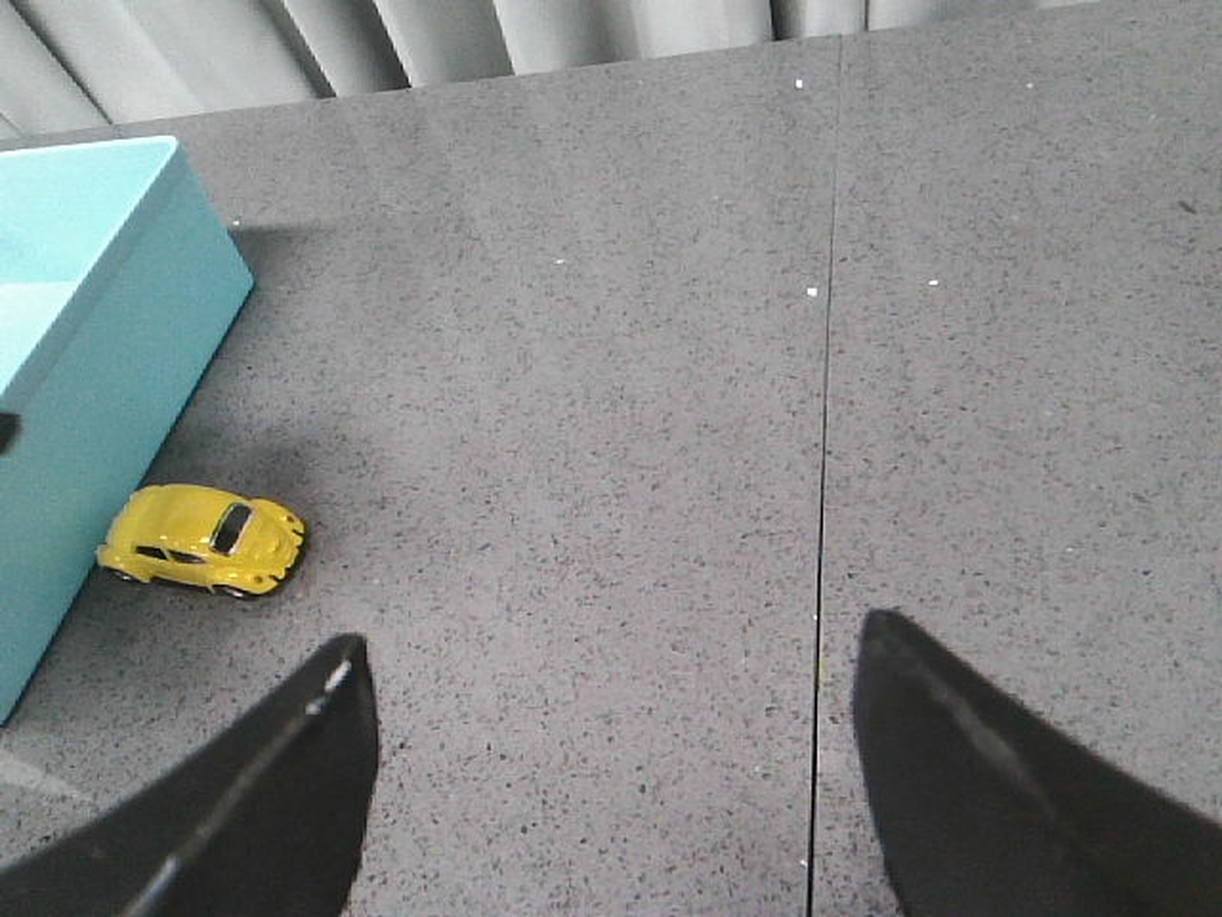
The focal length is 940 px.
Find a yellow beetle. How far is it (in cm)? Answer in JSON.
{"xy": [214, 539], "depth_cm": 42.9}
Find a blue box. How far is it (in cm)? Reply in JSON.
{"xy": [125, 277], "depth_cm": 48.1}
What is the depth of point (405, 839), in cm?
36.0
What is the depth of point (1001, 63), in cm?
55.3
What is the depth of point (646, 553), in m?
0.411
